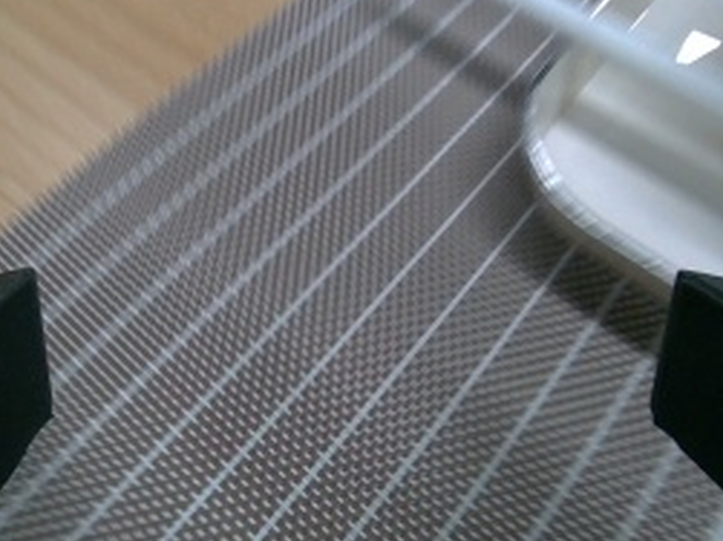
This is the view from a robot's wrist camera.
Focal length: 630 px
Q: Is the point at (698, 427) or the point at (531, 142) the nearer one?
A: The point at (698, 427)
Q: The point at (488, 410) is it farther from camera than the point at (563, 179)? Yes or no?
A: No
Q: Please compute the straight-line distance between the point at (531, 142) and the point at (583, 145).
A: 0.028 meters
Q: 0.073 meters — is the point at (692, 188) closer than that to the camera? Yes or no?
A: No
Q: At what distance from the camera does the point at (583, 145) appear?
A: 0.159 meters
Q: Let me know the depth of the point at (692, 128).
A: 0.165 meters
